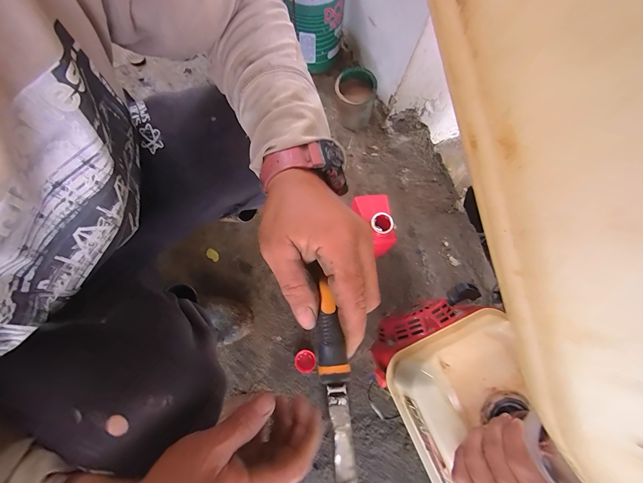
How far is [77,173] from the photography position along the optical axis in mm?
224

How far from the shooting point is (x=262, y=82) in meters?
0.264

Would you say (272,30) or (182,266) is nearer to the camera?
(272,30)

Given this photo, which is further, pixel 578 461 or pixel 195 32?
pixel 195 32

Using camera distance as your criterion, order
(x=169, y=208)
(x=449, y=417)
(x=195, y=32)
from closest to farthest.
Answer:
(x=195, y=32) < (x=449, y=417) < (x=169, y=208)

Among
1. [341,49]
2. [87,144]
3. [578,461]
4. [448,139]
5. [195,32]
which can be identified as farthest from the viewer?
[448,139]

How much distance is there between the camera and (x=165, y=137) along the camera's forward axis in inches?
14.04

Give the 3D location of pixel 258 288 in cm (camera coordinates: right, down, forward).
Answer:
(-14.8, 10.9, 67.5)

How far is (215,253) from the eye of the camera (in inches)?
27.26

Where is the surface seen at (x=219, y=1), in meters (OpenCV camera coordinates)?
(-0.091, -0.212, 0.255)

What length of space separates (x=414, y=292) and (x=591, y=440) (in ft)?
1.858

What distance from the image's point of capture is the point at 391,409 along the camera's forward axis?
2.033ft

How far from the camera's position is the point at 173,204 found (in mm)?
383

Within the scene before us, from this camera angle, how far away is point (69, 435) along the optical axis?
0.721 ft

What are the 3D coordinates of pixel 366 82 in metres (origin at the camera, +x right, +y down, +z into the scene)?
(0.106, -0.379, 0.688)

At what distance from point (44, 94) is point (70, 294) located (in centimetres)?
16.4

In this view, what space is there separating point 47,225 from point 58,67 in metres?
0.119

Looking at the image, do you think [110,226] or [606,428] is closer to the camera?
[606,428]

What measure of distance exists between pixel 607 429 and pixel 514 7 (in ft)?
0.534

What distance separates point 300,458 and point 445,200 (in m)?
0.665

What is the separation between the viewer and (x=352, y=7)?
2.286 ft

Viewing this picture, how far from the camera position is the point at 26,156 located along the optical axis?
19.5 cm

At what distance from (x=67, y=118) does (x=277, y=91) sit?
157 millimetres
